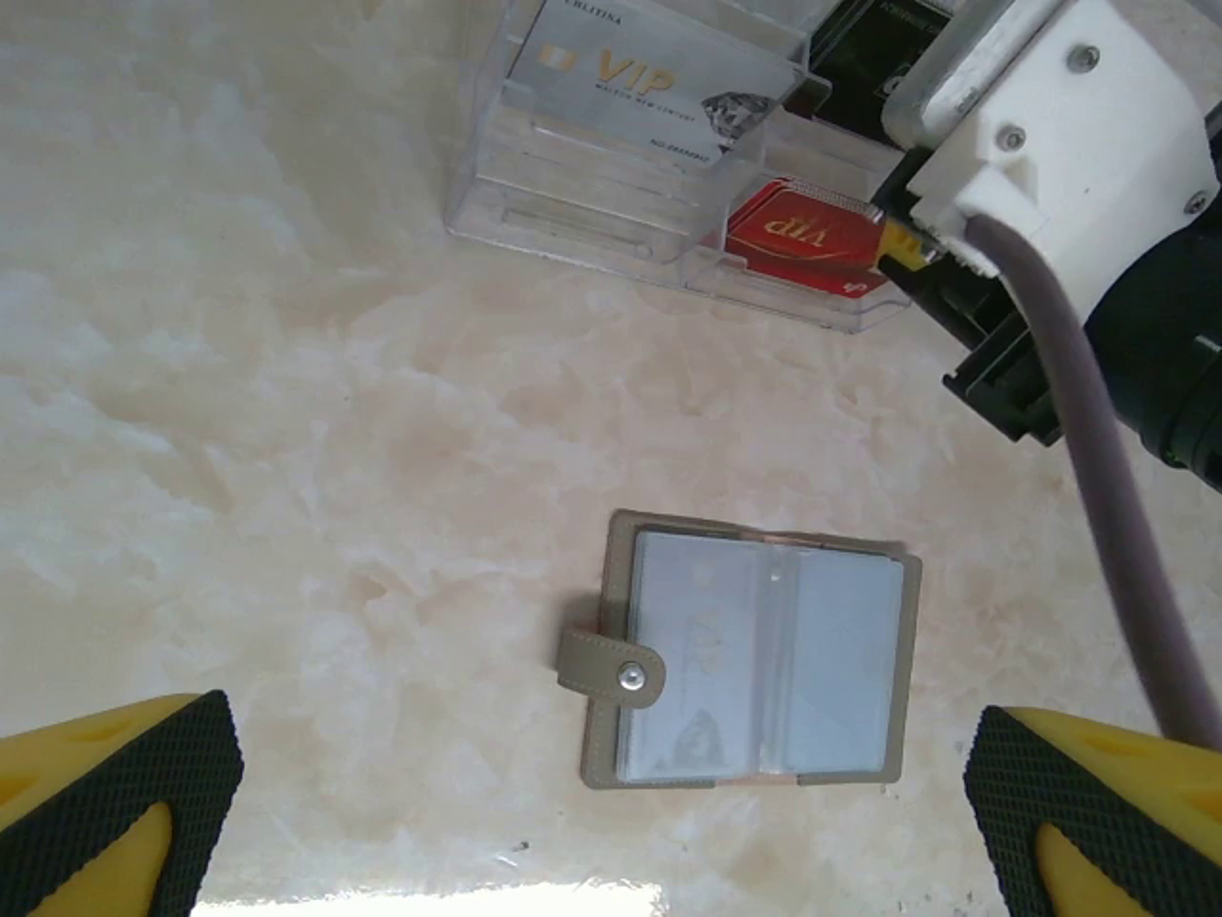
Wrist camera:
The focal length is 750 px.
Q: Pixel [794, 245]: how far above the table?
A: 26 mm.
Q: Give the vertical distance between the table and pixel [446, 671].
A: 0 mm.
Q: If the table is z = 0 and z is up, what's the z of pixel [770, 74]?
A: 64 mm.
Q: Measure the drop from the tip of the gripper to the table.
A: 178 mm.
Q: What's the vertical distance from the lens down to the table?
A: 264 mm.
